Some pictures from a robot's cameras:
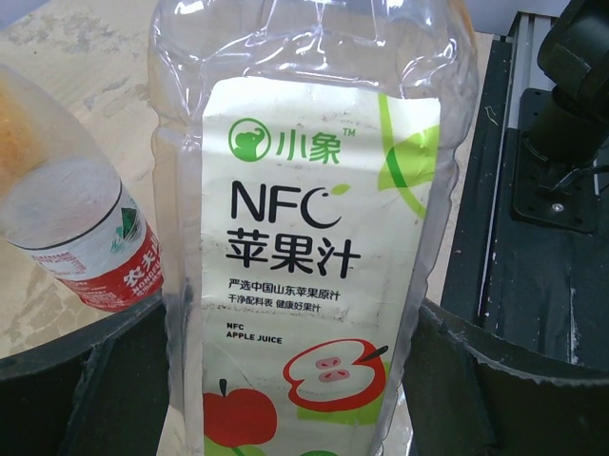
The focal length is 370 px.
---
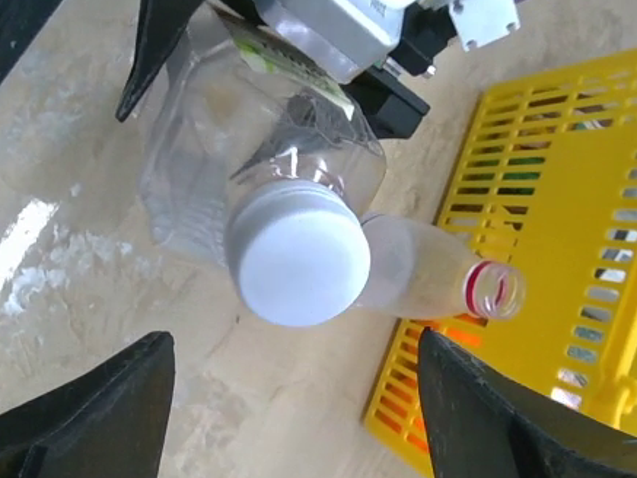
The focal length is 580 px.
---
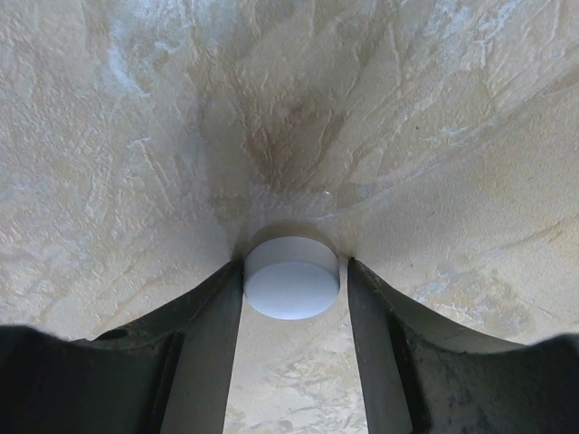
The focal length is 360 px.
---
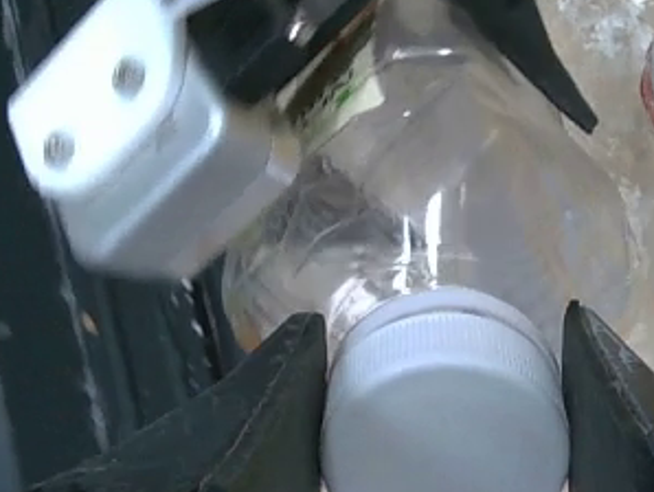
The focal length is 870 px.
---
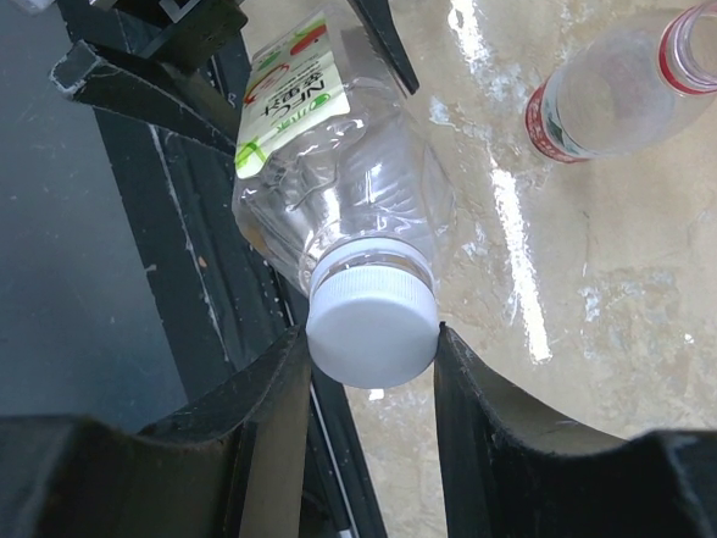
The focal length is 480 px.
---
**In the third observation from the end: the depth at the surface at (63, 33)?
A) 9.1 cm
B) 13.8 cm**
A) 9.1 cm

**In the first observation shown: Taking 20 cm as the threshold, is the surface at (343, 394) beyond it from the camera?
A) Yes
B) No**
B) No

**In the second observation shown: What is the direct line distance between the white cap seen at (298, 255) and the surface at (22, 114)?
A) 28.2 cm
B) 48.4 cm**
A) 28.2 cm

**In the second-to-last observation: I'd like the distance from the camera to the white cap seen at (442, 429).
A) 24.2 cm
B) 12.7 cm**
B) 12.7 cm

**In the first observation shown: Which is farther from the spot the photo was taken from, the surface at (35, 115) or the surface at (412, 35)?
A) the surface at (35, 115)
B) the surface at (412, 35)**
A) the surface at (35, 115)

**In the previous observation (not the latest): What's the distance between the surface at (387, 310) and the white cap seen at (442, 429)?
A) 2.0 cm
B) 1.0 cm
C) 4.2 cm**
A) 2.0 cm

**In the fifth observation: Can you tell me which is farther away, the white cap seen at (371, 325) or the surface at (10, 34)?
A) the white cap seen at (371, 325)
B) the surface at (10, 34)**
B) the surface at (10, 34)

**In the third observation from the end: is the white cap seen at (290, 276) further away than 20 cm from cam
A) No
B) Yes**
A) No

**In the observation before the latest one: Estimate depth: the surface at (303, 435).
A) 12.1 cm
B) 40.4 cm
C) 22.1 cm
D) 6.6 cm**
A) 12.1 cm

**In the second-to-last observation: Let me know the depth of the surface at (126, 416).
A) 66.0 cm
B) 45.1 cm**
B) 45.1 cm

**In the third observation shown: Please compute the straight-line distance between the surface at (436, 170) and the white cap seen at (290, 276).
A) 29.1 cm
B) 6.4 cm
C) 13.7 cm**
B) 6.4 cm

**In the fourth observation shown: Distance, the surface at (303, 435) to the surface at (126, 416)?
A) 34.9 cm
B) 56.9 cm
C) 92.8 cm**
A) 34.9 cm

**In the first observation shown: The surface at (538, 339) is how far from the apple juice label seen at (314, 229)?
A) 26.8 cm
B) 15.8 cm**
A) 26.8 cm

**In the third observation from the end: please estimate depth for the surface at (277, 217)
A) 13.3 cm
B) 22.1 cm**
A) 13.3 cm

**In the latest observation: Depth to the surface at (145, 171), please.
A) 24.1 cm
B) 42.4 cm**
B) 42.4 cm

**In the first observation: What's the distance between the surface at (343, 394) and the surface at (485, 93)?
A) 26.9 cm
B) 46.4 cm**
B) 46.4 cm

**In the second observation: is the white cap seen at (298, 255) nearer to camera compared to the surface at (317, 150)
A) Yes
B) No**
A) Yes

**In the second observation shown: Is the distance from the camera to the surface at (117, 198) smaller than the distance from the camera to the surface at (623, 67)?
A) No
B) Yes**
B) Yes

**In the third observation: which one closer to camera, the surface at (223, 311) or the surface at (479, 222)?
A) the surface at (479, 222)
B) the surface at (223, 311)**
B) the surface at (223, 311)

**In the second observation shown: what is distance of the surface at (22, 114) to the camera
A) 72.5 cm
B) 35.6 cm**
B) 35.6 cm

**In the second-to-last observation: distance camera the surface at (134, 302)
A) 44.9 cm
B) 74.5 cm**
A) 44.9 cm

